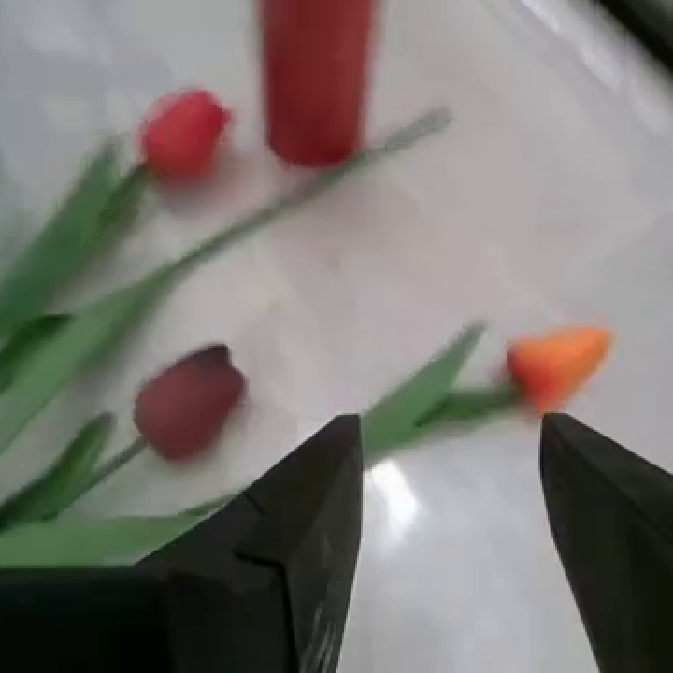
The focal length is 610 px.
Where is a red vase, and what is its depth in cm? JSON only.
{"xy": [315, 28], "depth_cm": 23.9}
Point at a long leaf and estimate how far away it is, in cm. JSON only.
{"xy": [47, 262], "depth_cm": 26.3}
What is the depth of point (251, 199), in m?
0.31
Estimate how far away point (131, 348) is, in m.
0.27
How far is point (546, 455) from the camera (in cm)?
10.6
